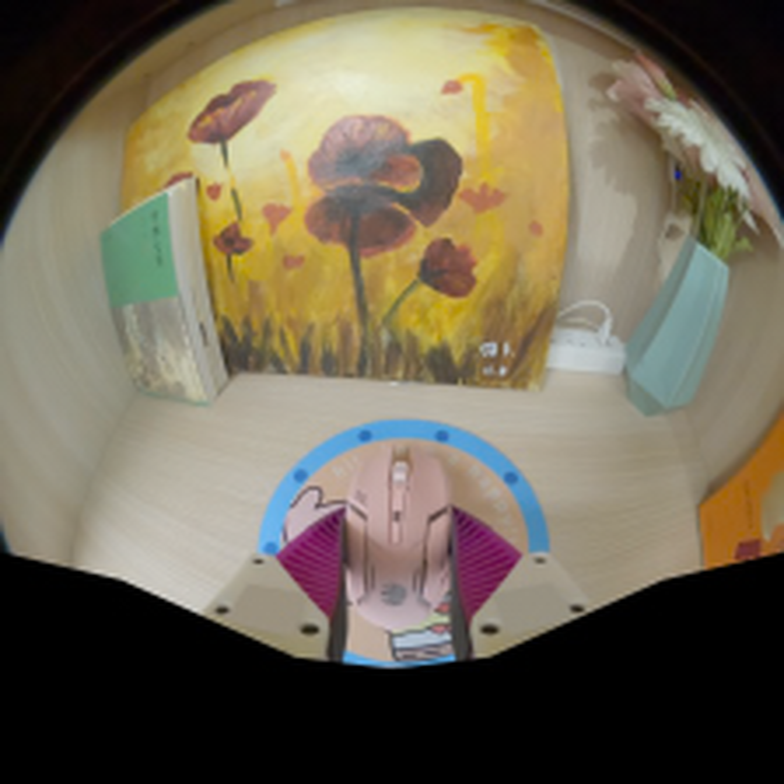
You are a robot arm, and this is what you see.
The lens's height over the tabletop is 219 mm.
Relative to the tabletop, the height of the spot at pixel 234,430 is 0 mm.
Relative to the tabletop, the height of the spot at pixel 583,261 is 103 mm.
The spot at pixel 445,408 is 0 mm above the tabletop.
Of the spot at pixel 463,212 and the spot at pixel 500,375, the spot at pixel 500,375 is lower.
